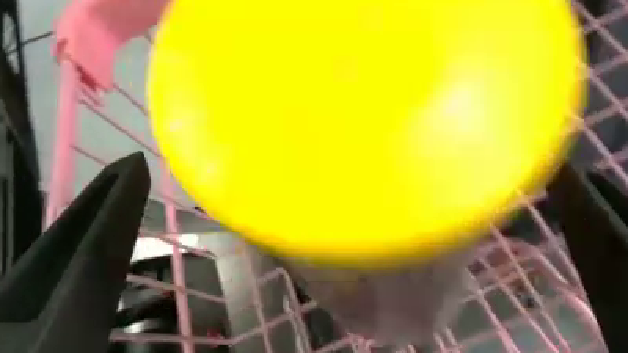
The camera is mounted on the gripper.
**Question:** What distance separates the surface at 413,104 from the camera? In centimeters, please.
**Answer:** 7.5

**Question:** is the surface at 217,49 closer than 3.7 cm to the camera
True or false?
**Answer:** False.

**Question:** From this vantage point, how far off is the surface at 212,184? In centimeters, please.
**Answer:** 7.9

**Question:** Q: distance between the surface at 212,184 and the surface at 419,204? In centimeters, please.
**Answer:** 3.1

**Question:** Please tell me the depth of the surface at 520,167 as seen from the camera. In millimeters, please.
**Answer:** 70

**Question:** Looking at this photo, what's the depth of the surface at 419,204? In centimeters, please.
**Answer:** 7.1

